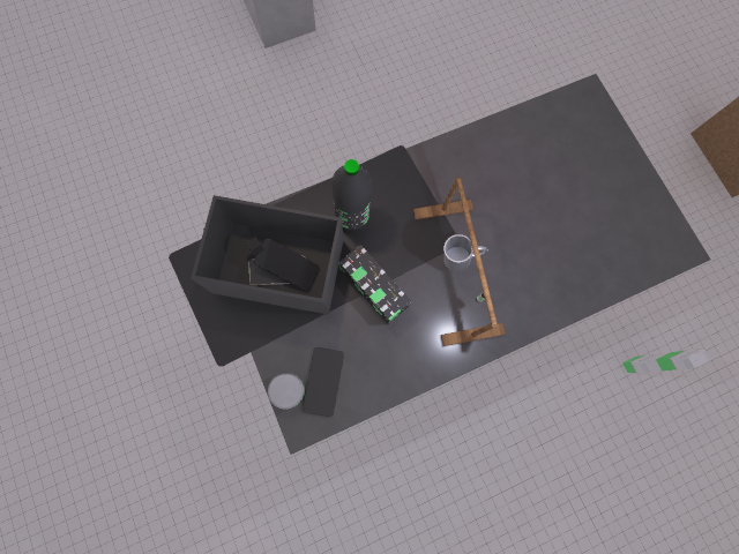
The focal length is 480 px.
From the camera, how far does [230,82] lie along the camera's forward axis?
2381 mm

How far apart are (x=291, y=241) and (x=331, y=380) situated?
0.372 m

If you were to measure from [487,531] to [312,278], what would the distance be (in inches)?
55.05

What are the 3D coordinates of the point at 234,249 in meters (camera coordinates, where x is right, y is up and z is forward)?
(-0.349, 0.070, 1.253)

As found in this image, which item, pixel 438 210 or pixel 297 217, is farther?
pixel 438 210

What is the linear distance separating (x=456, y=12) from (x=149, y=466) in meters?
2.604

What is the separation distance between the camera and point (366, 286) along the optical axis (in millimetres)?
1171

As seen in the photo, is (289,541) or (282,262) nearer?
(282,262)

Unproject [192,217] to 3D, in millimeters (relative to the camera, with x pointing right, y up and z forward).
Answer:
(-814, 273, 2215)

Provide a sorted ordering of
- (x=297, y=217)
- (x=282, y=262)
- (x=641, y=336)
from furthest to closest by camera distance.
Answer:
1. (x=641, y=336)
2. (x=282, y=262)
3. (x=297, y=217)

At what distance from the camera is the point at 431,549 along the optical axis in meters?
1.927

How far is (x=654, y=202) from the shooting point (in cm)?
132.4

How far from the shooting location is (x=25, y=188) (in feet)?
7.293

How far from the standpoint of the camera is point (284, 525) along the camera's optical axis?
193.1 centimetres

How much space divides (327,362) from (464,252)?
0.433 m

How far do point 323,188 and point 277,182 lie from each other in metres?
1.033

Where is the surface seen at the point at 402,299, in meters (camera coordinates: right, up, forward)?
(0.080, -0.054, 1.167)

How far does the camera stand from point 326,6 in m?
2.500

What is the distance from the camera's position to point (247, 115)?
2.342 metres

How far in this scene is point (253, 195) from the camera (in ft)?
7.378

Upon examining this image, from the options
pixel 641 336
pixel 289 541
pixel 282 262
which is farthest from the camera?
pixel 641 336

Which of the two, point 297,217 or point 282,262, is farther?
point 282,262

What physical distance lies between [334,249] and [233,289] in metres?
0.247
